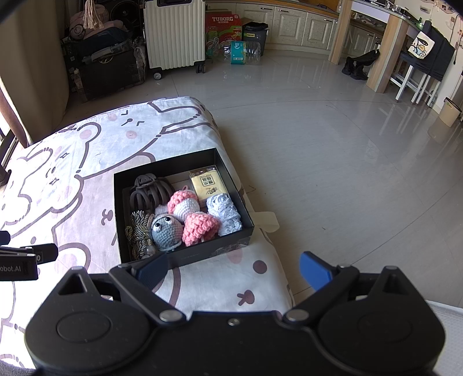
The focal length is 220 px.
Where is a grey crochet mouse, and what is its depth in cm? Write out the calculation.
Location: (166, 229)
Edges: (151, 230), (182, 234)
Size in pixels = sqrt((182 - 151)^2 + (234 - 230)^2) = 31 px
Real size ≈ 4.8 cm
Depth = focal length * real size / size in pixels = 220 * 4.8 / 31 = 34.1 cm
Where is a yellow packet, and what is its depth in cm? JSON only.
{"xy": [208, 185], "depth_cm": 39.5}
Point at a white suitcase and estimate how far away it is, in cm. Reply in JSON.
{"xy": [173, 34], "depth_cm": 92.0}
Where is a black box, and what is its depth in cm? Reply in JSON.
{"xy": [185, 256], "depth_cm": 30.1}
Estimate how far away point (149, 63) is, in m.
1.025
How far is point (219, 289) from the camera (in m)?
0.318
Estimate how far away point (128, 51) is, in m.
0.879
